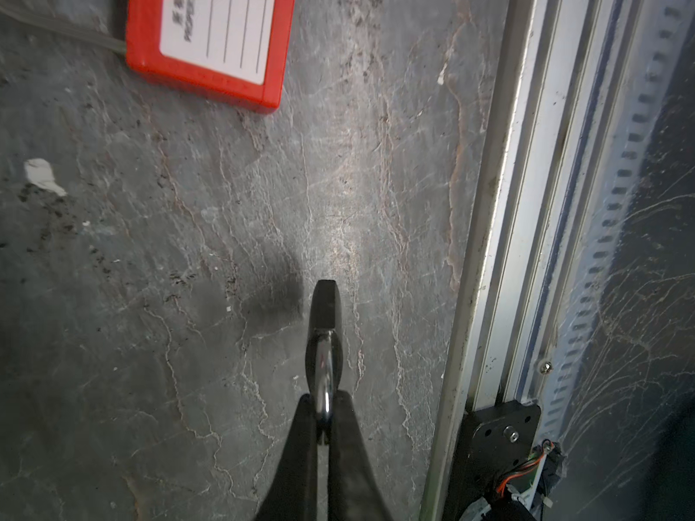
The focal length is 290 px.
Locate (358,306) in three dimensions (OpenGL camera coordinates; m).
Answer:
(0.005, -0.022, -0.157)

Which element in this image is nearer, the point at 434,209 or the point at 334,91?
the point at 334,91

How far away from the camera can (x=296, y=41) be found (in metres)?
0.109

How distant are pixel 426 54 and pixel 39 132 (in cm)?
15.2

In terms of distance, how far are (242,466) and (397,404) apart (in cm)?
9.6

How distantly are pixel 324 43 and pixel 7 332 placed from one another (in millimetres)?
157

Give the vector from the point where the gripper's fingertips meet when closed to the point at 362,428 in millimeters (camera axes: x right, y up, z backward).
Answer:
(17, -50, -90)

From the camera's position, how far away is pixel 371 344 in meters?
0.169

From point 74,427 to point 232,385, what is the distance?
0.210 feet

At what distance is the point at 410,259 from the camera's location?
6.41 inches

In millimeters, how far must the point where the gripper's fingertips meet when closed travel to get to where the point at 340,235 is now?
73

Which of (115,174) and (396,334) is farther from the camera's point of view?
(396,334)

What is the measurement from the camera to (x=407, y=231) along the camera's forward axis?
0.513 ft

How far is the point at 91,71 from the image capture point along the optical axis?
0.087 metres

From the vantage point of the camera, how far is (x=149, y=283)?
0.112 metres

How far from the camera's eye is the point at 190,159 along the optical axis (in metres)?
0.106

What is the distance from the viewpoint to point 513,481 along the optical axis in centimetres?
23.9

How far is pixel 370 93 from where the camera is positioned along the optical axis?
0.127 metres

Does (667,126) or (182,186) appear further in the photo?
(667,126)

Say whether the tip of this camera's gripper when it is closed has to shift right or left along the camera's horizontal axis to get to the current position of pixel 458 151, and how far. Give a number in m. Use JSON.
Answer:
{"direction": "right", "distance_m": 0.066}

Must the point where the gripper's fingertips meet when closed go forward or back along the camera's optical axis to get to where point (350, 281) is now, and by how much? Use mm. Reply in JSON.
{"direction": "forward", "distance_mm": 55}

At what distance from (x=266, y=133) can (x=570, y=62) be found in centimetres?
17.4

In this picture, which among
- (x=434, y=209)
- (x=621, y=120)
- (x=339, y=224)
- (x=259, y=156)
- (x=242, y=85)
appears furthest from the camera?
(x=621, y=120)

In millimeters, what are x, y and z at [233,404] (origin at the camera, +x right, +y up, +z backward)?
(-57, -67, -144)

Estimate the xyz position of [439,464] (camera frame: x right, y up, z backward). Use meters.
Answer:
(0.067, -0.141, -0.231)

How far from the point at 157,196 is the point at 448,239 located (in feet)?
0.472

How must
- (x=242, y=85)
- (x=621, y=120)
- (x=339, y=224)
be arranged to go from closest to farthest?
(x=242, y=85), (x=339, y=224), (x=621, y=120)
